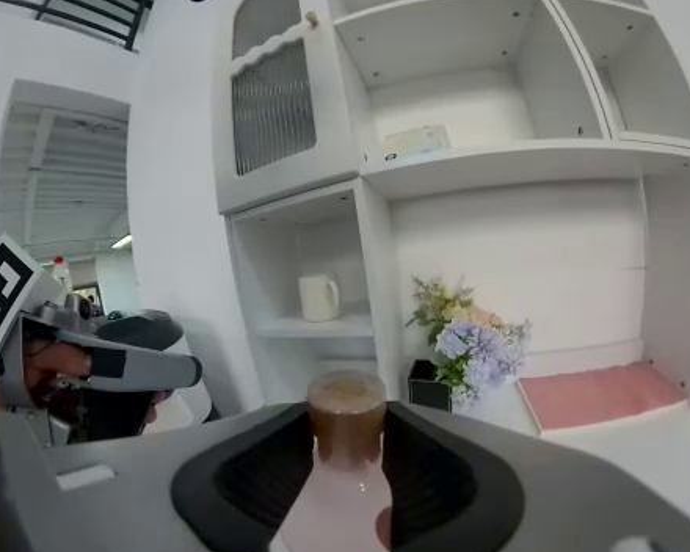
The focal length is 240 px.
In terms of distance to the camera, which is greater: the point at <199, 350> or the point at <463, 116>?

point at <199, 350>

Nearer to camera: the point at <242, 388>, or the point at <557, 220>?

point at <557, 220>

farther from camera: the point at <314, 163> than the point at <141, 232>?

no

